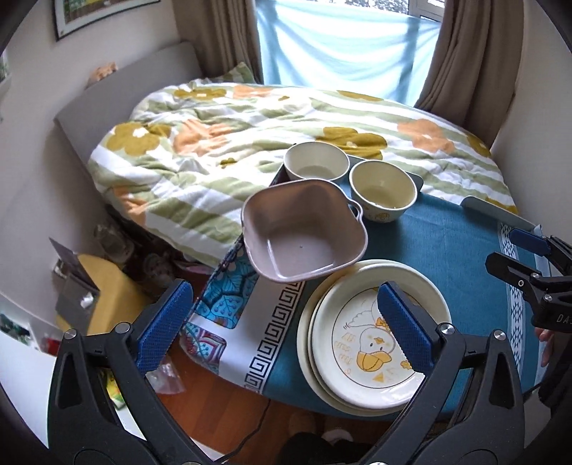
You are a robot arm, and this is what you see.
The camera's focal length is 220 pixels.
- the yellow box z-depth (millimetres): 586
- patterned cloth visible: 1
- yellow duck drawing position in the image: (372, 343)
